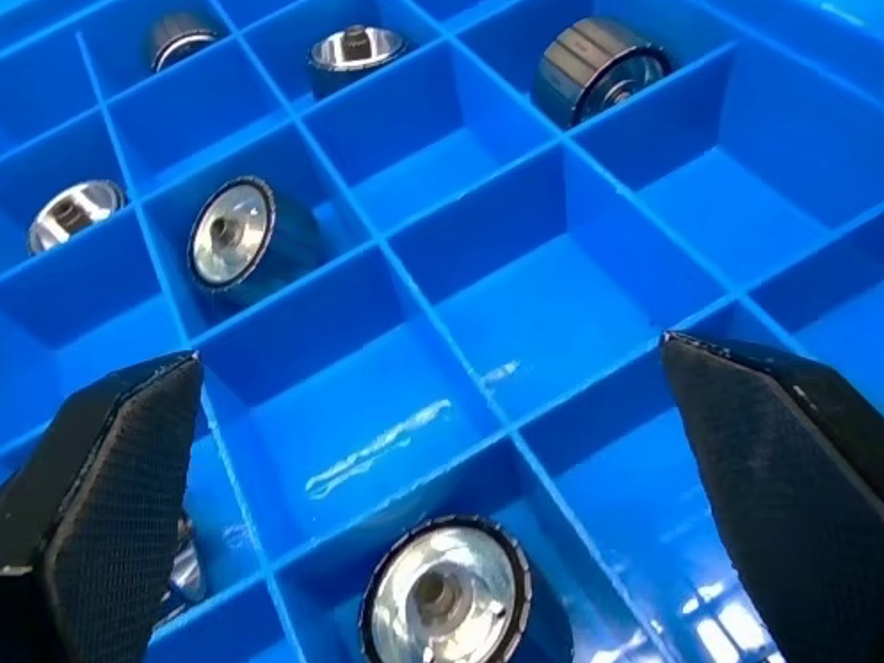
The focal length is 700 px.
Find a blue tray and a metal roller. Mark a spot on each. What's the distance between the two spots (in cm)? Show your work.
Blue tray: pixel (463, 367), depth: about 14.5 cm
Metal roller: pixel (456, 615), depth: about 12.5 cm
Offset in the image plane: about 4.2 cm
Depth offset = 14.5 - 12.5 = 2.0 cm
Distance = sqrt(offset in the image plane^2 + depth offset^2) = sqrt(4.2^2 + 2.0^2) = 4.7 cm
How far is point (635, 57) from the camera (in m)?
0.19
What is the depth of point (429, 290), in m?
0.19
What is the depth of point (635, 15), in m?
0.20
